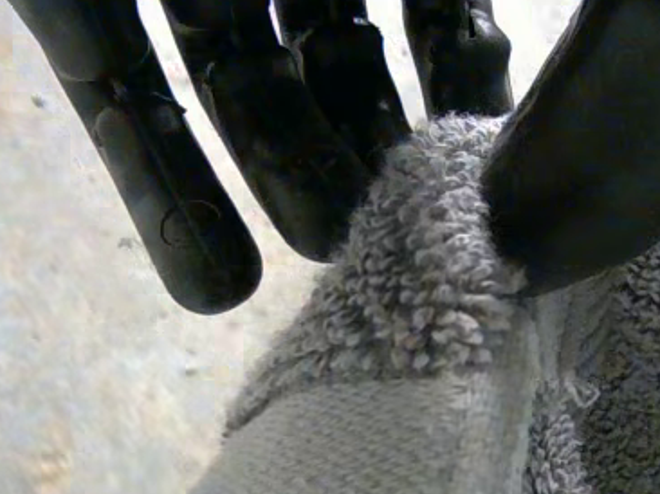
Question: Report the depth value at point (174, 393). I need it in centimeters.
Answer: 65.0 centimeters.

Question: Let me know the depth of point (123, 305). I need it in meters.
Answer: 0.663 meters.

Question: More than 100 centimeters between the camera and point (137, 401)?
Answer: Nope.

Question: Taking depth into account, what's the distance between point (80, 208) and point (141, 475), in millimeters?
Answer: 248 millimeters.

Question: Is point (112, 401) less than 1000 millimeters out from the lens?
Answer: Yep.

